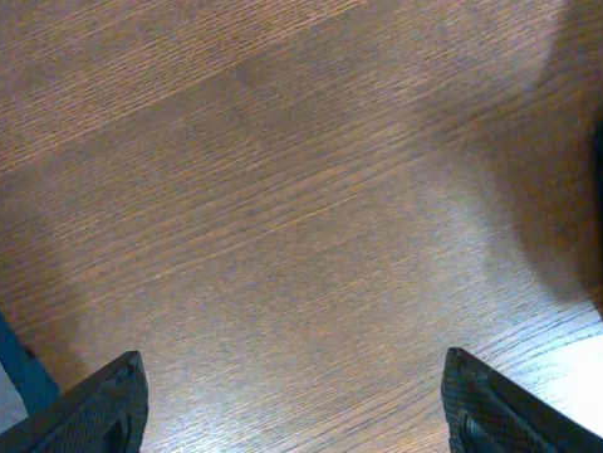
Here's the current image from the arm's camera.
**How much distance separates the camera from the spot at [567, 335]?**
about 0.282 meters

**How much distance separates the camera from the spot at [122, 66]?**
about 0.247 meters

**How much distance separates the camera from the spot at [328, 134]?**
about 0.257 meters

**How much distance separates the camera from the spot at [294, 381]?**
about 0.282 meters

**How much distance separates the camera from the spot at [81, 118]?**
about 0.251 meters

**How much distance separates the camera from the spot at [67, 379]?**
about 0.277 meters

